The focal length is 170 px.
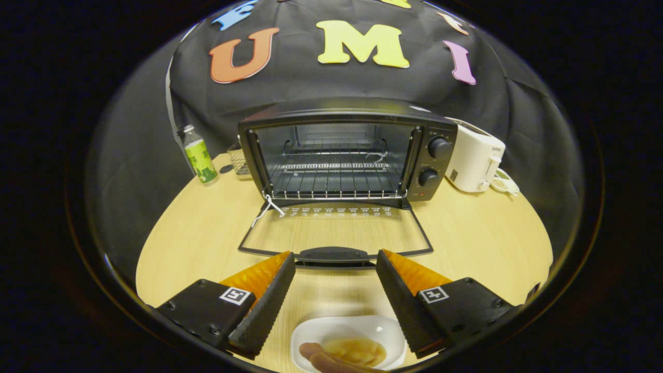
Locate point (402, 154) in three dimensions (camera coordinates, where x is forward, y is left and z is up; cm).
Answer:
(26.4, -11.3, 7.6)

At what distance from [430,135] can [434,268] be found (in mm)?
222

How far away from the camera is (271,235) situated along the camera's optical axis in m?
0.259

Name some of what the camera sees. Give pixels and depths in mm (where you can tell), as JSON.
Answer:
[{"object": "green label", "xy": [200, 155], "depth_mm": 324}, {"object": "sausage", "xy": [323, 358]}, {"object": "white dish", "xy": [352, 326]}, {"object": "white string", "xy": [267, 207]}, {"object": "black toaster oven", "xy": [348, 151], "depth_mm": 409}, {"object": "white toaster", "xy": [475, 158], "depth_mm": 263}]

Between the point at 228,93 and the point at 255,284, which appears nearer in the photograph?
the point at 255,284

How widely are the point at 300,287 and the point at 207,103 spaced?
762 mm

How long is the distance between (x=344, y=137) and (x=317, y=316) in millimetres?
444

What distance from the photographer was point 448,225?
10.26 inches

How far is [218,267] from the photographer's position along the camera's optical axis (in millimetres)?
201

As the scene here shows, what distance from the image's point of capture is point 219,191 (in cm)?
36.2

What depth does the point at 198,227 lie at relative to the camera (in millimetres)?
266

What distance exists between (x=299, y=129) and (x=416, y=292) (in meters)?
0.453

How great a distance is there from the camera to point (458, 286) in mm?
62

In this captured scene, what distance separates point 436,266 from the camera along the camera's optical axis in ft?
0.655

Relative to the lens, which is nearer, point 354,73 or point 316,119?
point 316,119

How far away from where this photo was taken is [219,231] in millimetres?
261

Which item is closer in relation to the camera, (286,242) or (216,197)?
(286,242)

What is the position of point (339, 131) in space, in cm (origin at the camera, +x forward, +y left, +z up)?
(42.0, -0.9, 18.8)
